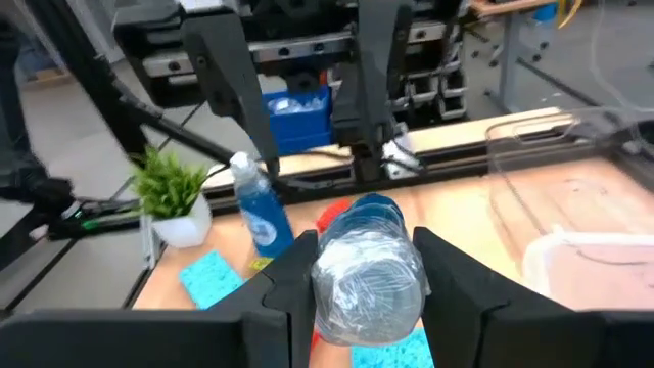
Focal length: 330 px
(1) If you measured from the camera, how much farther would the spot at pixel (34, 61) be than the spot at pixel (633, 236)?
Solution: 472.6cm
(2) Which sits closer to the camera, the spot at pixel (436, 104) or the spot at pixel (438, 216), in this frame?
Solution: the spot at pixel (438, 216)
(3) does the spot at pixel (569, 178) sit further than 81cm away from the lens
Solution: nope
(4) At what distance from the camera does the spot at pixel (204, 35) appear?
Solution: 15.4cm
